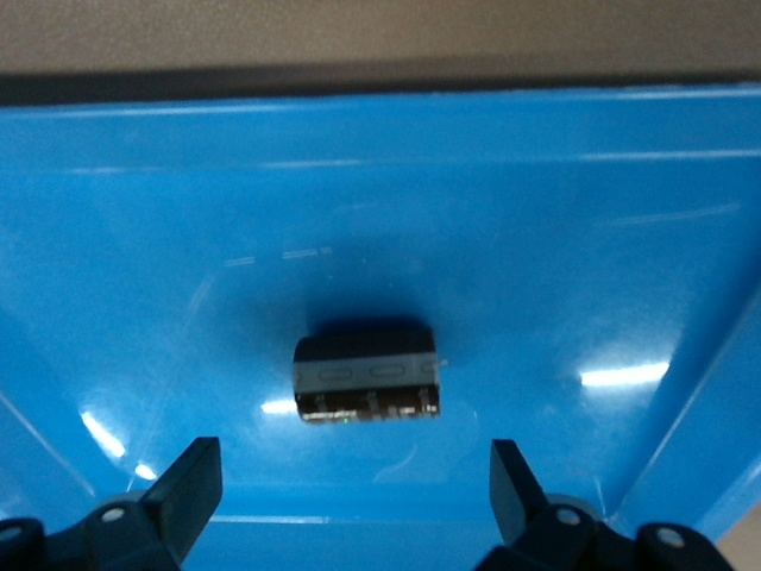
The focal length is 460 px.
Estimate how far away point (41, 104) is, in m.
0.115
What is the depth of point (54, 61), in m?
0.109
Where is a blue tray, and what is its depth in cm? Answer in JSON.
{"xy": [571, 238], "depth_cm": 13.8}
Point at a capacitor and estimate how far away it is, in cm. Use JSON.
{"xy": [366, 380], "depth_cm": 14.2}
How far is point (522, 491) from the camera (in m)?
0.118
